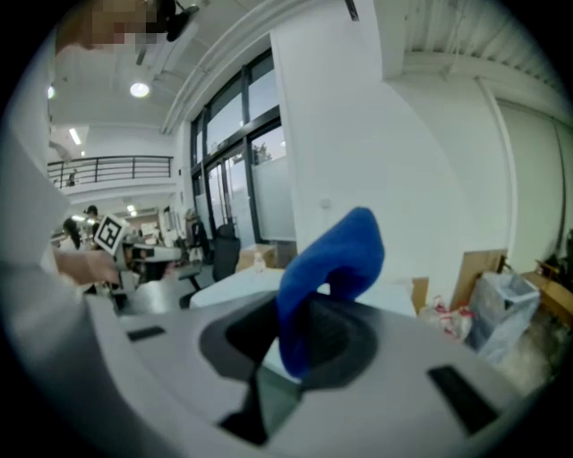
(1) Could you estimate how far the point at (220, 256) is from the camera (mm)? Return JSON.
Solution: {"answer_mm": 1314}
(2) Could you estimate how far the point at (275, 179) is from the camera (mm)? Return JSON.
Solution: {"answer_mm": 1966}
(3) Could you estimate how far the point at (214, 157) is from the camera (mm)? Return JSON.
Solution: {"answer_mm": 2600}
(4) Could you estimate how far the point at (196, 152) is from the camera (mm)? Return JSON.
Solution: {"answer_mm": 3252}
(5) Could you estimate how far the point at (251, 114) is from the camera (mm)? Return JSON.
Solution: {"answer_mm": 1996}
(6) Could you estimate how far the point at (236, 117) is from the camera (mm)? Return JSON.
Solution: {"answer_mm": 2163}
